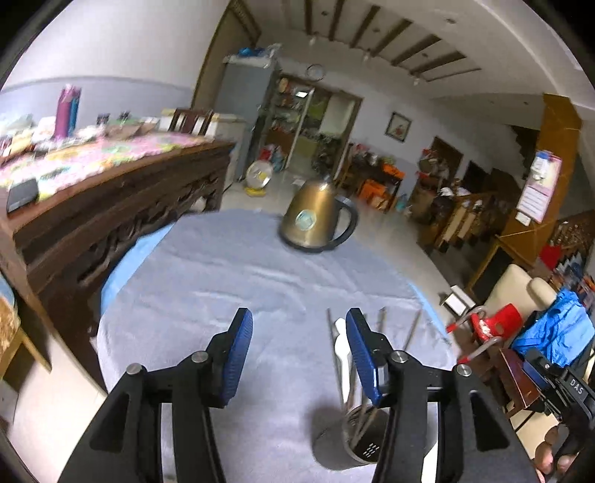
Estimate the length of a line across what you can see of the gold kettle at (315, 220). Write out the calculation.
Real size ≈ 20.4 cm
Edges: (291, 245), (340, 196)
Size in pixels = √((340 − 291)² + (245 − 196)²) = 69 px
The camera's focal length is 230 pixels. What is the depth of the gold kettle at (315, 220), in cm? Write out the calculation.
Depth = focal length × real size ÷ size in pixels = 230 × 20.4 ÷ 69 = 68.0 cm
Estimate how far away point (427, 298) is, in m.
1.85
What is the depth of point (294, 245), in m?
0.67
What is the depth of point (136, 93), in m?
1.02
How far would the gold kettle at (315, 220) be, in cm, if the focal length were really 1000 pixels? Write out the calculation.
Depth = focal length × real size ÷ size in pixels = 1000 × 20.4 ÷ 69 = 295.7 cm
